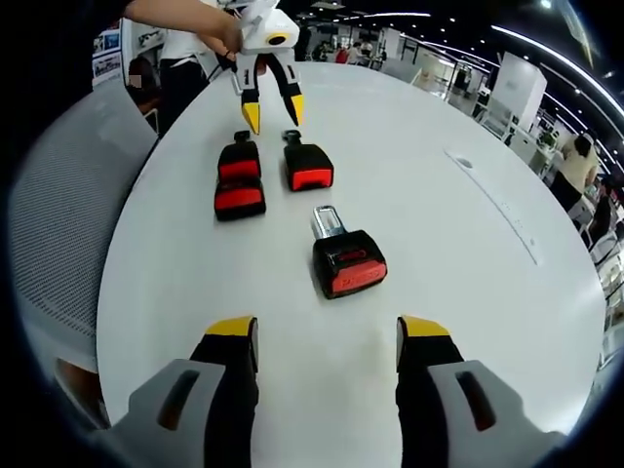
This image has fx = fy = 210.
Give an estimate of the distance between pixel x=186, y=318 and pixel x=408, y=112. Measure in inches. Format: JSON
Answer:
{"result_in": 26.6}
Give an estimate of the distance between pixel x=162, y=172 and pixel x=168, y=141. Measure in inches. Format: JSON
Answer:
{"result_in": 5.3}
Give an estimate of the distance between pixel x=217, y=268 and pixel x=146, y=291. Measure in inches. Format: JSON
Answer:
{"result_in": 3.2}
